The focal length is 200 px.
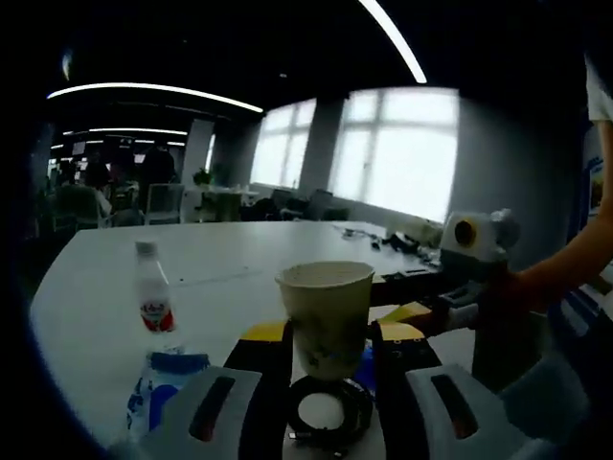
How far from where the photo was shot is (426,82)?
182.9 centimetres

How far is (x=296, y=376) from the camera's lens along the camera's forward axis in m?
0.237

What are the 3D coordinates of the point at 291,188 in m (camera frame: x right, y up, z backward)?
(-0.627, 0.856, -3.523)

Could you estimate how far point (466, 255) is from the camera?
169mm

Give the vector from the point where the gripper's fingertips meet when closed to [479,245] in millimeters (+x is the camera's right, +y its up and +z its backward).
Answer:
(150, 41, -32)

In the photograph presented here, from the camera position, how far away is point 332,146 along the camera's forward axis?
113.28 inches

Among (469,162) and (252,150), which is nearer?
(469,162)

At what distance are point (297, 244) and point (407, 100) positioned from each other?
2.450 meters

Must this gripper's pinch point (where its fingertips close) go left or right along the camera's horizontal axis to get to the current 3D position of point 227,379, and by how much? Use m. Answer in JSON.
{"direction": "left", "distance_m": 0.032}

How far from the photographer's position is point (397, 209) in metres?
2.351

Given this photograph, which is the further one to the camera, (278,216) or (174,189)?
(278,216)

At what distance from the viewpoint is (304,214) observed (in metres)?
2.472

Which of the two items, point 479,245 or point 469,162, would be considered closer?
point 479,245

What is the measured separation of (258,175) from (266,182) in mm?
393

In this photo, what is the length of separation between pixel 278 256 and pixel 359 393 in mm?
547

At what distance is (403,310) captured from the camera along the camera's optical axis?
0.129 metres

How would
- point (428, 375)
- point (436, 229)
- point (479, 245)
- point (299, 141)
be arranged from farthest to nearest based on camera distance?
point (299, 141) → point (436, 229) → point (479, 245) → point (428, 375)

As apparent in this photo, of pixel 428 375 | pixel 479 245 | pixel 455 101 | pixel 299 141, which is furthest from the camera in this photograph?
pixel 299 141

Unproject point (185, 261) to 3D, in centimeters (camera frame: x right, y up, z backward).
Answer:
(-41.4, -7.2, -48.8)

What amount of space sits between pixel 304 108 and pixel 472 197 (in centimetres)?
317.4

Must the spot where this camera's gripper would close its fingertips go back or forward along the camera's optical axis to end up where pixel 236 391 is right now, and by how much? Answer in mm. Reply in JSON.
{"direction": "back", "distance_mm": 78}

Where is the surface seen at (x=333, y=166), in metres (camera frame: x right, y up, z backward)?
(0.103, 1.040, -2.899)

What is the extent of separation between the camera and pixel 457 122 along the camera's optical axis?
1687mm

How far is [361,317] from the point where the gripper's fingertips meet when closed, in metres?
0.025

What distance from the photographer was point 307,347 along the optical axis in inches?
4.93

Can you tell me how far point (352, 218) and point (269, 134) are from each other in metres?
2.750

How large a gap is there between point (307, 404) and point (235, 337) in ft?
0.538
